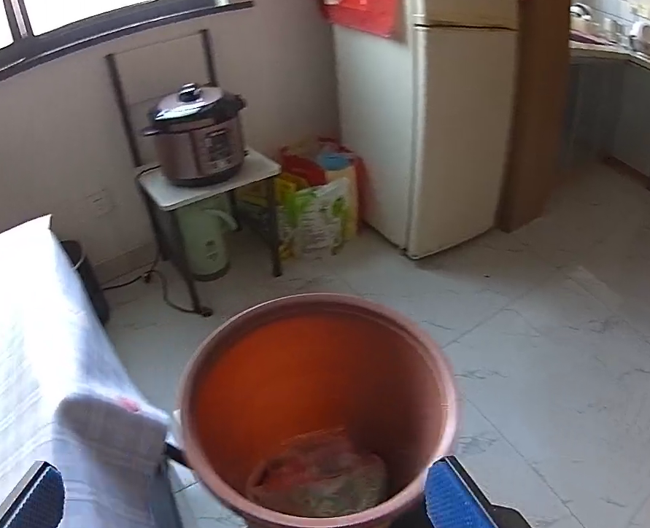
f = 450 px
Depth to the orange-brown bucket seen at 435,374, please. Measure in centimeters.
41.7
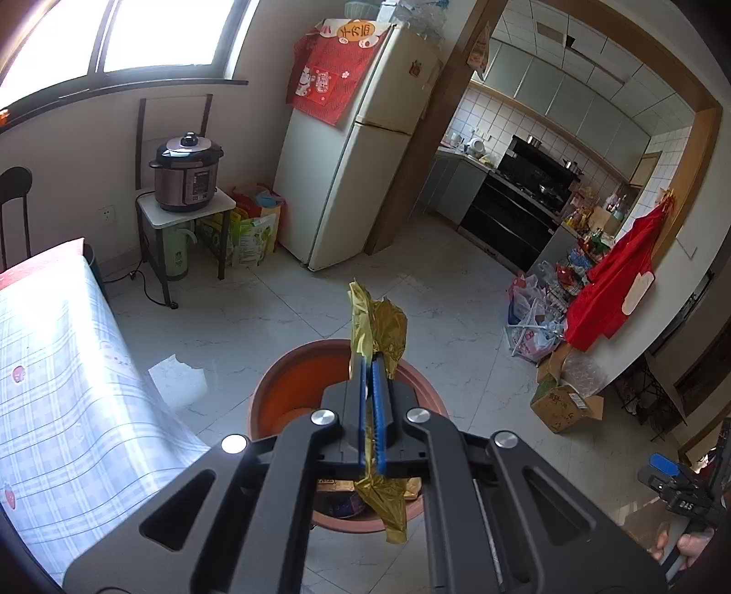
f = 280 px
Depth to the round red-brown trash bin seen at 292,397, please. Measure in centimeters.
36.8
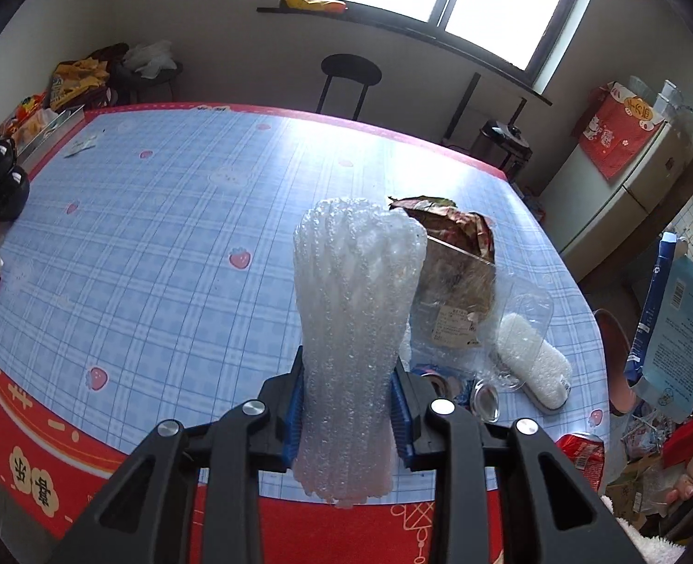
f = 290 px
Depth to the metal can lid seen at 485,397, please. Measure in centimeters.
25.3
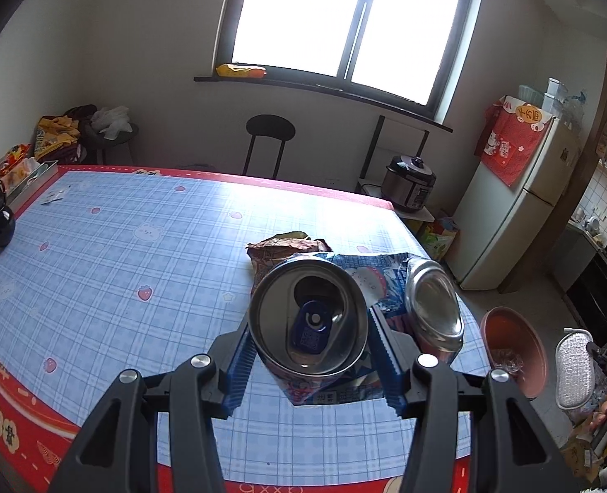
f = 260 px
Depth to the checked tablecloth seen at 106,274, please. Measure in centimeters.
33.6
